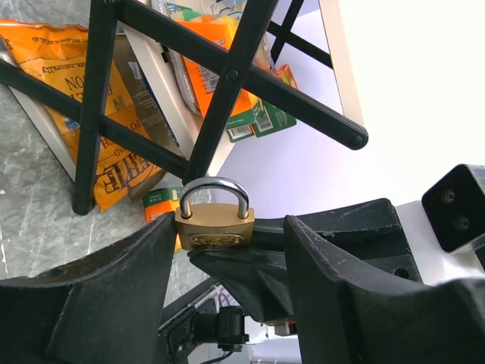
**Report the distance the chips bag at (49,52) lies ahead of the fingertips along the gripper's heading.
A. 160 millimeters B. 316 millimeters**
B. 316 millimeters

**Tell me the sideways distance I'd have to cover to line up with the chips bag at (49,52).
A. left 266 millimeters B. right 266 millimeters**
A. left 266 millimeters

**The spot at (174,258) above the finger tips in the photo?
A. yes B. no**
B. no

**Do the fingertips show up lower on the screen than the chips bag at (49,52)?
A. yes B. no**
A. yes

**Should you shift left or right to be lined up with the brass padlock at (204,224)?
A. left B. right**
A. left

